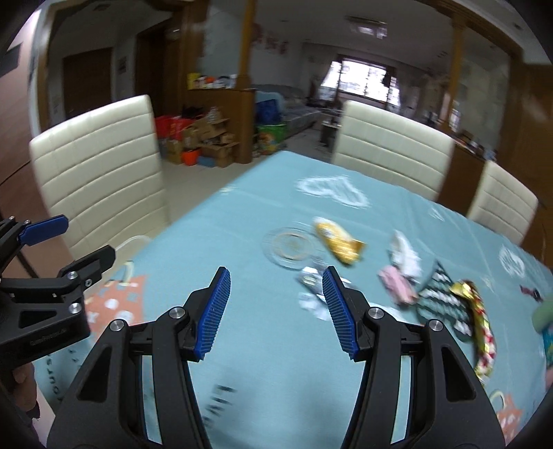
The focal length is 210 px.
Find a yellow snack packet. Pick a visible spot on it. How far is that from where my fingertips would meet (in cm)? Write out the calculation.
Where the fingertips would meet: at (277, 280), depth ≈ 12.9 cm
Yellow snack packet: at (340, 242), depth ≈ 29.9 cm
Ahead = object depth - fingertip depth = 29.9 - 12.9 = 17.0 cm
Right of the fingertips ≈ 9.3 cm
Down from the fingertips ≈ -0.7 cm
Total distance = √(ahead² + right² + down²) = √(17.0² + 9.3² + (-0.7)²) = 19.4 cm
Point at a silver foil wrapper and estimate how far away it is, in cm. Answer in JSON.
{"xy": [311, 276], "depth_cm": 26.8}
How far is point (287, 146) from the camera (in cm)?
294.1
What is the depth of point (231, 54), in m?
1.97
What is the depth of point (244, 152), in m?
2.28
